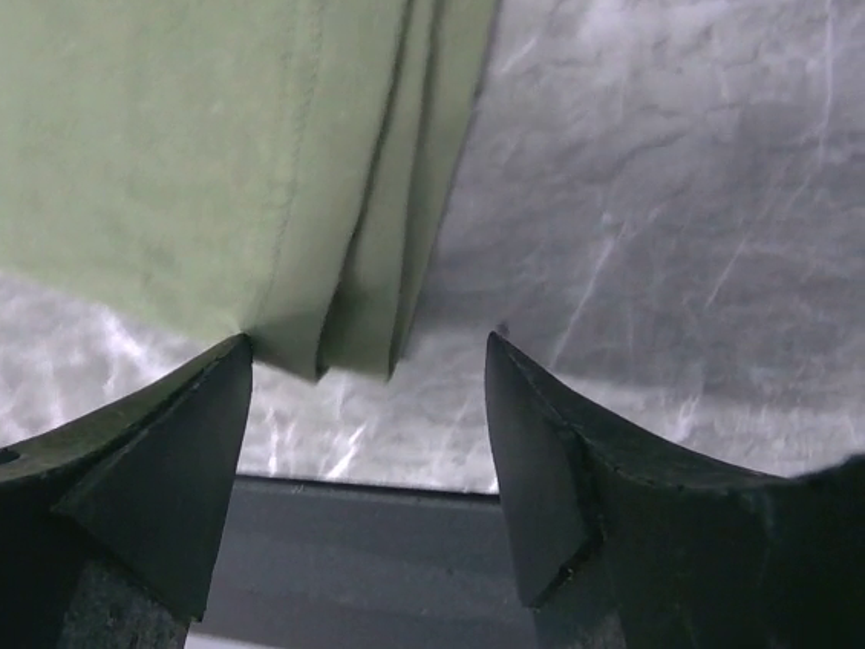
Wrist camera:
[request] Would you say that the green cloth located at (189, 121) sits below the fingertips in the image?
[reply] No.
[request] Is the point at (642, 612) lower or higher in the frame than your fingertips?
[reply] Lower.
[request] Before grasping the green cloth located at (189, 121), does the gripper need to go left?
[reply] Yes.
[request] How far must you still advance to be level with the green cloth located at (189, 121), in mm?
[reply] 30 mm.
